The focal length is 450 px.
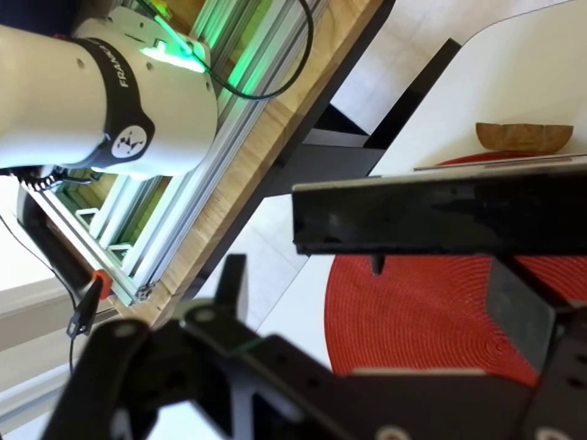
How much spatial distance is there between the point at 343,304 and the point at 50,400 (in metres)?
1.197

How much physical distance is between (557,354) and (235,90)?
17.70 inches

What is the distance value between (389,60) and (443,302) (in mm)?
910

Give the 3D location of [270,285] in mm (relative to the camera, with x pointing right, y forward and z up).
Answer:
(-74, 1437, -211)

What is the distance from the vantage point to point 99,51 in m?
0.408

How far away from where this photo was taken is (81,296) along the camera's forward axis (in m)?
0.635

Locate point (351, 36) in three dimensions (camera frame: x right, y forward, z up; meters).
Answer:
(0.062, 0.481, 0.197)

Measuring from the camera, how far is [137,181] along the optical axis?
1.915 ft

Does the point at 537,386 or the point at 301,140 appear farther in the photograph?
the point at 301,140

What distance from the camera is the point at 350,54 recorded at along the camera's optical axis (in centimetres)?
51.7

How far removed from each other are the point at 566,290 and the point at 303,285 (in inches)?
10.53

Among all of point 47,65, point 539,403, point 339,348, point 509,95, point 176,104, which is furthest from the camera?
point 339,348

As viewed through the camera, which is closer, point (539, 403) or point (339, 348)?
point (539, 403)

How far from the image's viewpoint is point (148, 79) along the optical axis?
437mm

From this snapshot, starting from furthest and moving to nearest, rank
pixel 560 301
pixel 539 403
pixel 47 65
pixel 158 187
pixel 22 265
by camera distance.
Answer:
pixel 22 265
pixel 158 187
pixel 47 65
pixel 560 301
pixel 539 403

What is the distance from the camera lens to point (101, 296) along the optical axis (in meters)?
0.629

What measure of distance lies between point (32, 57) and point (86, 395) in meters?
0.349

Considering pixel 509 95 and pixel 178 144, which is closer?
pixel 509 95

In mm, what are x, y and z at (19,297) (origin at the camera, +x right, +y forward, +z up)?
(-829, 1343, -236)

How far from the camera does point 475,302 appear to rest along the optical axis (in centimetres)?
45.1

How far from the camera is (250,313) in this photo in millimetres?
1481

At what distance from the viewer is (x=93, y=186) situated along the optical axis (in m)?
0.633

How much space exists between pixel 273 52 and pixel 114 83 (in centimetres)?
16.7
